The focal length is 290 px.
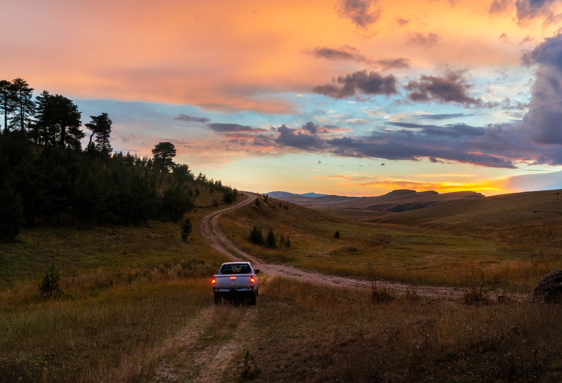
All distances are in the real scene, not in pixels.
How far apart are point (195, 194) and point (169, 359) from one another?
238 ft

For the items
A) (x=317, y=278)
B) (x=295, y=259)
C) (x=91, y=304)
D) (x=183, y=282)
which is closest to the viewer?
(x=91, y=304)

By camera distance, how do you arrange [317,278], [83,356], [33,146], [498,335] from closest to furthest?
[498,335]
[83,356]
[317,278]
[33,146]

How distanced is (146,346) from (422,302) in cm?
1143

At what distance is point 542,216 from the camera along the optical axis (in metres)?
65.0

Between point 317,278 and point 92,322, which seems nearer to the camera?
point 92,322

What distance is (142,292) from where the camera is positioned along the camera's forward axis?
51.6 feet

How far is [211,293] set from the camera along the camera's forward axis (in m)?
16.0

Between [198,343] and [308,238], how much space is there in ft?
156

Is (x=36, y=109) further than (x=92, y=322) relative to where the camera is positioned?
Yes

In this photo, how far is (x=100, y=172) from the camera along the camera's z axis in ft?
140

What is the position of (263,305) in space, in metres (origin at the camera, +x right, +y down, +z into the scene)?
(-0.87, 5.64, 14.41)

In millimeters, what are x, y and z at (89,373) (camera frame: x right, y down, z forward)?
(-4205, 3995, 6414)

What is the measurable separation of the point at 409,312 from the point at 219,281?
827cm

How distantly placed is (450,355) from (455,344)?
34cm

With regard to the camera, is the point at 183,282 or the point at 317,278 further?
the point at 317,278

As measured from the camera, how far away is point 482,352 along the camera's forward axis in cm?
558

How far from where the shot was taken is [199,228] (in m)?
49.3

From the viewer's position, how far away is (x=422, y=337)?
6.87 metres

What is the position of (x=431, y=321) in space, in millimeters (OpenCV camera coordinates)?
(4213, 3636, 8133)

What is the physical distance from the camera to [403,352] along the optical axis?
627cm

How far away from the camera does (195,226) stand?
50250mm

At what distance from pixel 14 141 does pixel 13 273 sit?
28.3 m
